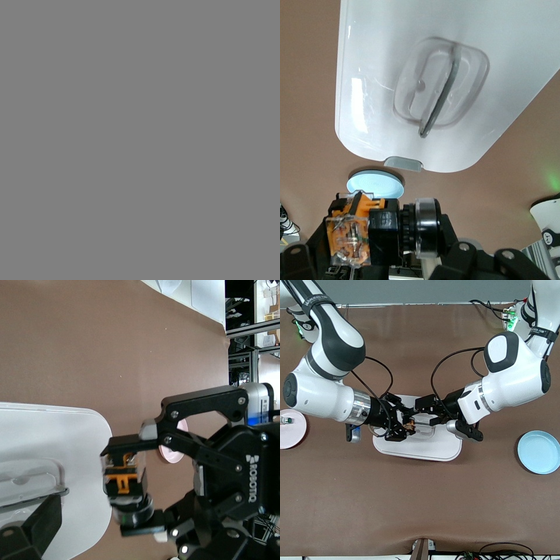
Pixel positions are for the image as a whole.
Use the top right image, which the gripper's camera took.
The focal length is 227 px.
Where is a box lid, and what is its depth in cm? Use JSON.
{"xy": [383, 70], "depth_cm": 25.4}
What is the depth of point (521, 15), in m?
0.20
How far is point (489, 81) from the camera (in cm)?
25.9
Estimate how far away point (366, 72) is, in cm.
25.6
